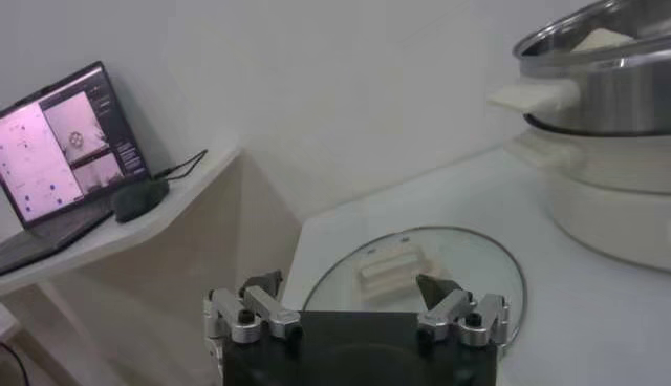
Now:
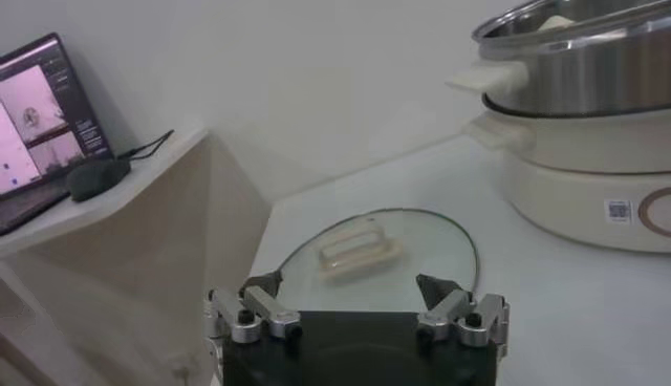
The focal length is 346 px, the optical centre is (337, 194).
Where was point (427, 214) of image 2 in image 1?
[465, 232]
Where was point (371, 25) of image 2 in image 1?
[401, 43]
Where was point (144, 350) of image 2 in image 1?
[175, 366]
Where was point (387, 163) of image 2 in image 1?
[418, 179]
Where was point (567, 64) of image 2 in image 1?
[620, 82]
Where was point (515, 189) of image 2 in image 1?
[560, 207]
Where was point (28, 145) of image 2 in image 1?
[73, 166]
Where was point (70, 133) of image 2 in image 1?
[111, 155]
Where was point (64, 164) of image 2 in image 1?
[104, 184]
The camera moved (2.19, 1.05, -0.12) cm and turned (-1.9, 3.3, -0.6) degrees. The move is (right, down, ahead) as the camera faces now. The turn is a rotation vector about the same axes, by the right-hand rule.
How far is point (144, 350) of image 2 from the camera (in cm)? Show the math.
Match in image 1: (175, 366)
Lens distortion: small
Corrected for the turn = (175, 366) rotated by (1.9, -3.3, 0.6) degrees = (151, 355)
Parallax in x = 151 - 144 = 7 px, too small to triangulate
Estimated depth ≈ 97.7 cm
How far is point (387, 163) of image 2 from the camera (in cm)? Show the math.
Match in image 1: (418, 179)
Lens distortion: small
Corrected for the turn = (418, 179) rotated by (1.9, -3.3, 0.6) degrees = (398, 168)
Parallax in x = 398 - 387 = 11 px
Pixels from centre = 398 - 337 = 61 px
Depth = (focal length · move right - pixels from centre · move ahead) / parallax = (346 · 2.19 - 61 · (-0.12)) / 11 = (757.74 - (-7.32)) / 11 = 765.06 / 11 = 69.6 cm
